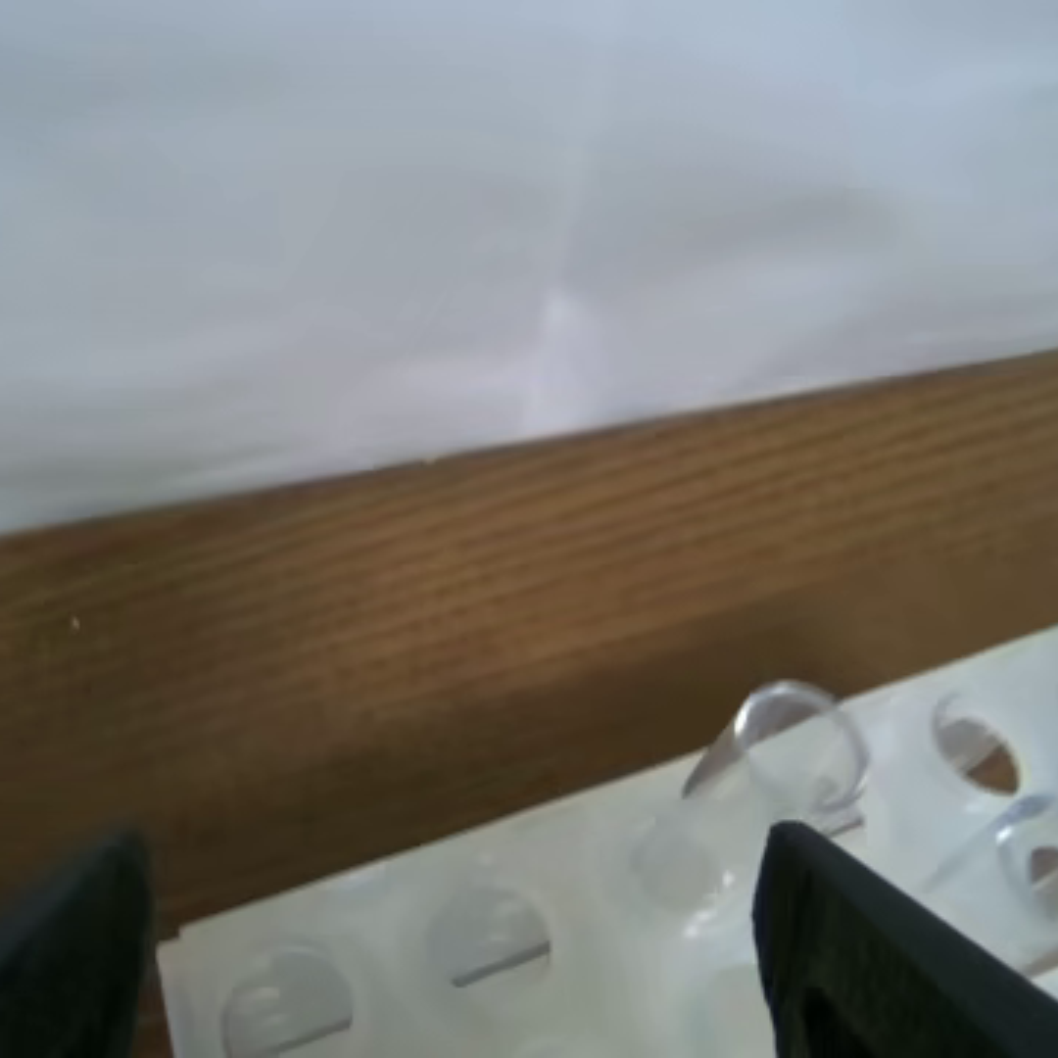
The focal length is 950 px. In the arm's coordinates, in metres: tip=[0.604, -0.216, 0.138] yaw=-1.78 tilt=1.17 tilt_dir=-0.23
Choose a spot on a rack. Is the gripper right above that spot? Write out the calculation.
Rack: pixel (383, 941)
Where the gripper would land: (436, 996)
Gap right in the image ≈ -0.008 m
Gap up in the image ≈ 0.007 m
Image right, in the arm's axes = (cos(yaw), sin(yaw)) = (cos(-1.78), sin(-1.78)) = (-0.208, -0.978)
Image up, in the arm's axes = (-sin(yaw), cos(yaw)) = (0.978, -0.208)
Move = gap right × image right + gap up × image up = -0.008 × (-0.208, -0.978) + 0.007 × (0.978, -0.208) = (0.009, 0.006) m
New position = tip + move = (0.604, -0.216) + (0.009, 0.006) = (0.613, -0.210) m
Length of the move = √(0.009² + 0.006²) = 0.011 m
Lined up (within 0.02 m)? 0.011 < 0.02, so yes
